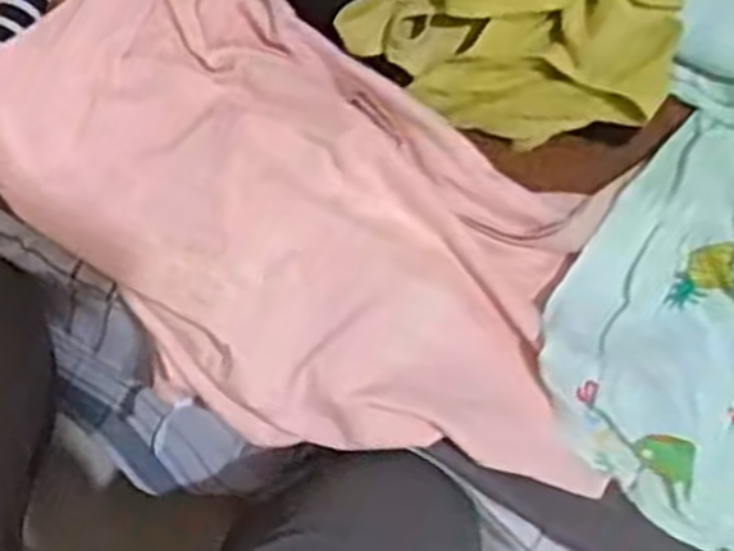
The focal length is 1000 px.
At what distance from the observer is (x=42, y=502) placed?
102.5 centimetres

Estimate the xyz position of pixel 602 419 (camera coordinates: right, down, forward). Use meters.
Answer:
(0.128, 0.086, 0.645)

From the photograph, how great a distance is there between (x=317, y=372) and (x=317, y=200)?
0.103 m

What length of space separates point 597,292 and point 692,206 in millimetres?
88

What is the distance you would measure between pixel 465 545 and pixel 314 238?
19.9cm

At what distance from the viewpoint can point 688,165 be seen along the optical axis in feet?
2.396

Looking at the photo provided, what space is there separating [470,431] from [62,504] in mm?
578

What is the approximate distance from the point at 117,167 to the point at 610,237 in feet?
1.003

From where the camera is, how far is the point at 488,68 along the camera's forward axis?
65.5 cm

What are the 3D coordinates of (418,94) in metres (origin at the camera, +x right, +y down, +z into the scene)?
(0.024, -0.110, 0.666)

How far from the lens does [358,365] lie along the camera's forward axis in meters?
0.586

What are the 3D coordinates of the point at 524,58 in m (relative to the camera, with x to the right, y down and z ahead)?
(0.082, -0.124, 0.650)

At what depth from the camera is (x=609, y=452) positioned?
651mm

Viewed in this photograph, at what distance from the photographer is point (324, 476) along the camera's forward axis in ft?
1.997

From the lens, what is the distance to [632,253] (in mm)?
697

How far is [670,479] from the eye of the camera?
2.170 ft

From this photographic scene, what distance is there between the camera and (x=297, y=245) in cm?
60.1
